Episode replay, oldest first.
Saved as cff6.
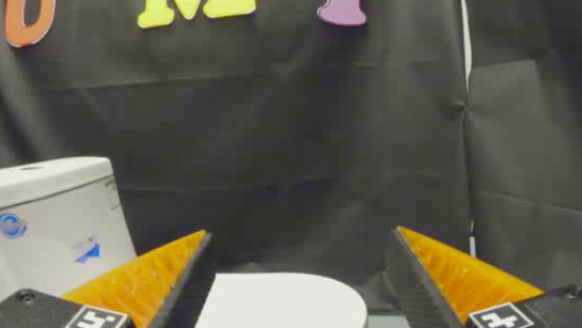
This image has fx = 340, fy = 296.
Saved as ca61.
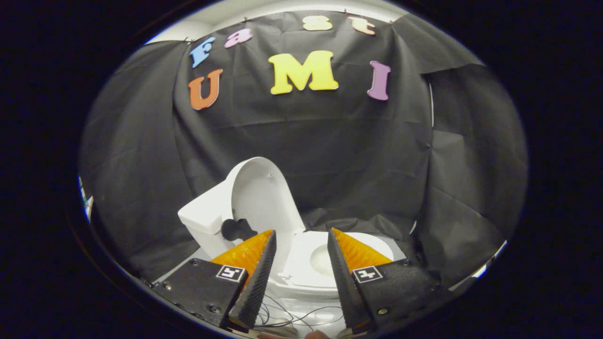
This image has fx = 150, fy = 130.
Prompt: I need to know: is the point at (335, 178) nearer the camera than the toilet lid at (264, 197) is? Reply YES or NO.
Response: NO

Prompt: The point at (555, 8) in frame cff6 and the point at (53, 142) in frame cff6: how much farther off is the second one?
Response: About 62.4 centimeters

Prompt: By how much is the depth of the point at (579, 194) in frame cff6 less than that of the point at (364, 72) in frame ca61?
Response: 15.8 centimeters

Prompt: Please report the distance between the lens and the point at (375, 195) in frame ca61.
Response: About 106.1 centimeters

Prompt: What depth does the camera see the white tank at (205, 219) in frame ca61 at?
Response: About 22.9 centimeters

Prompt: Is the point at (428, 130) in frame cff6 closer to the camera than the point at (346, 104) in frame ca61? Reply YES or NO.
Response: NO

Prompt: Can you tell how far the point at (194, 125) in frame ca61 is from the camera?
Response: About 88.6 centimeters

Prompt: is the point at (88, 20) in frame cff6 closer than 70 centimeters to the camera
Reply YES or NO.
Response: NO

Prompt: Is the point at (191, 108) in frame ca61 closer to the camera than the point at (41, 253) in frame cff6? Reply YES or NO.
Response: NO

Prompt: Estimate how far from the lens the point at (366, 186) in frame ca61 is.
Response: About 106.5 centimeters

